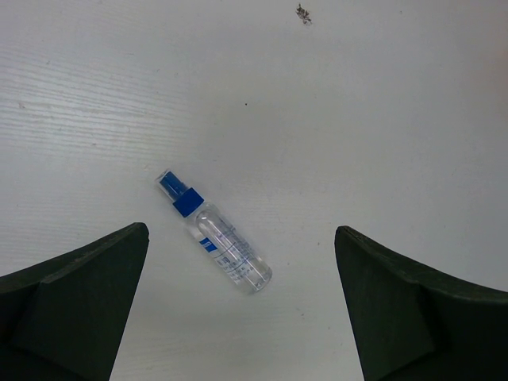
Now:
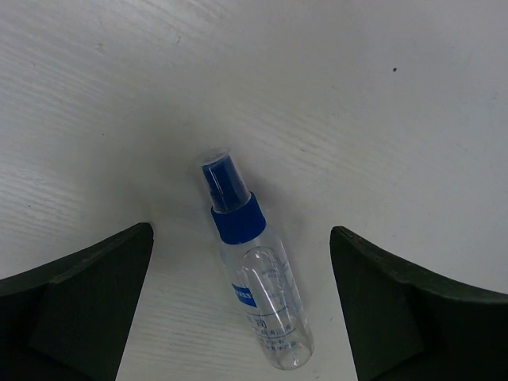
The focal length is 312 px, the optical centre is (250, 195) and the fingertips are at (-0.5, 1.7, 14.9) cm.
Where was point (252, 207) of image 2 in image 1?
[191, 191]
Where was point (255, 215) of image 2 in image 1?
[194, 195]
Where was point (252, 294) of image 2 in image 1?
[211, 240]
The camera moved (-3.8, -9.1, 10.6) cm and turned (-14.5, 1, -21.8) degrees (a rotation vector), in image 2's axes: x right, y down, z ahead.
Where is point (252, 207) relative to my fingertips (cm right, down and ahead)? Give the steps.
Same point in image 1: (191, 191)
Lens distortion: small
With the camera's turn undone = (191, 191) rotated by (14.5, -1, 21.8) degrees = (204, 88)
Shift in y = 88 - 207 = -119 px
Pixels from centre = 88 - 195 = -107 px
Depth = (focal length · move down - pixels from centre · move ahead) / shift = (312 · (-9.1) - (-107) · 10.6) / (-119) = (-2839.2 - (-1134.2)) / (-119) = -1705 / (-119) = 14.3 cm
Right of the camera = (x - centre x) · depth / focal length = (252 - 250) · 14.3 / 312 = 0.1 cm
Down from the camera = (y - centre y) · depth / focal length = (207 - 195) · 14.3 / 312 = 0.6 cm
Offset = (right, down, depth) - fingertips = (0.1, 0.6, 14.3) - (-0.5, 1.7, 14.9) = (0.6, -1.1, -0.6) cm
Would closing now pinch that exact spot? maybe
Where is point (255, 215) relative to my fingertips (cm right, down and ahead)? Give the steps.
Same point in image 1: (194, 195)
Lens distortion: small
With the camera's turn undone = (194, 195) rotated by (14.5, -1, 21.8) degrees = (206, 93)
Shift in y = 93 - 215 = -122 px
Pixels from centre = 93 - 195 = -102 px
Depth = (focal length · move down - pixels from centre · move ahead) / shift = (312 · (-9.1) - (-102) · 10.6) / (-122) = (-2839.2 - (-1081.2)) / (-122) = -1758 / (-122) = 14.4 cm
Right of the camera = (x - centre x) · depth / focal length = (255 - 250) · 14.4 / 312 = 0.2 cm
Down from the camera = (y - centre y) · depth / focal length = (215 - 195) · 14.4 / 312 = 0.9 cm
Offset = (right, down, depth) - fingertips = (0.2, 0.9, 14.4) - (-0.5, 1.7, 14.9) = (0.7, -0.8, -0.5) cm
Would closing now pinch that exact spot? yes
